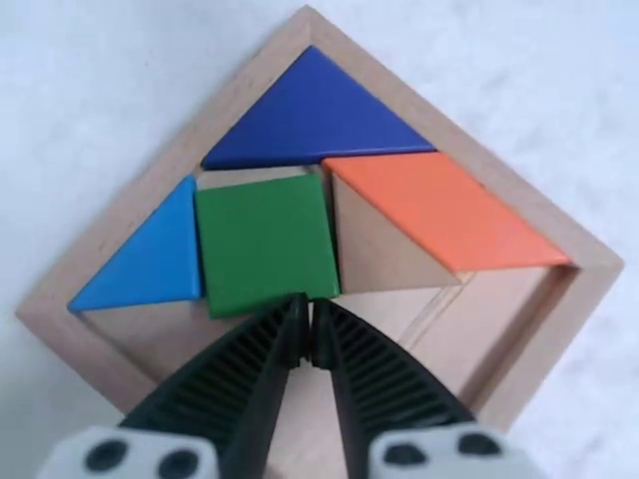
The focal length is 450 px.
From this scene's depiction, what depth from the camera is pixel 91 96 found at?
129mm

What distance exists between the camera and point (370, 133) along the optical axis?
12.6 cm

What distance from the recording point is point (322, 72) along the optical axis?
128 millimetres

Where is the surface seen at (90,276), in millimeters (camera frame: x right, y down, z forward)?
(-63, 10, 118)

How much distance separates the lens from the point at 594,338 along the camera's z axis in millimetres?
130

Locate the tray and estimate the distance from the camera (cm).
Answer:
(130, 215), 12.1 cm

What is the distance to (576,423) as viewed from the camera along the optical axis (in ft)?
0.416

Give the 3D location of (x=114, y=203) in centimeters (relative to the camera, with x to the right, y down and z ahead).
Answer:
(-6.0, -1.0, 12.7)

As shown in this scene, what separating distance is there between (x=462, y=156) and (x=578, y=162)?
39 mm

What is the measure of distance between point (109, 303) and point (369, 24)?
11.0 cm

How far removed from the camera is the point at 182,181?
0.123 metres

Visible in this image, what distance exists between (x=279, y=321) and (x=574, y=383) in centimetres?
8.6

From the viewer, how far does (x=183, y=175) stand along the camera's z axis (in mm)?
123

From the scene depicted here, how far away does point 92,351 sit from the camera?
116 millimetres

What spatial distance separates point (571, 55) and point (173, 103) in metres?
0.123
